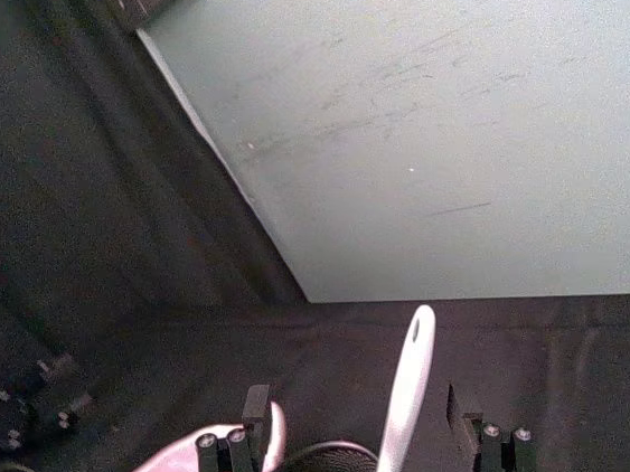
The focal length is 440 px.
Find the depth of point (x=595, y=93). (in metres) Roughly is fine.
0.54 metres
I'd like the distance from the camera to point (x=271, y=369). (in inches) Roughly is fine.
20 inches
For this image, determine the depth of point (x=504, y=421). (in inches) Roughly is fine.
12 inches
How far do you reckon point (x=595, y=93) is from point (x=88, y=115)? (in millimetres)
802 millimetres
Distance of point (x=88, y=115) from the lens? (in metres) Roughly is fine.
0.80 metres
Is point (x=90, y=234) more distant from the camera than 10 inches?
Yes
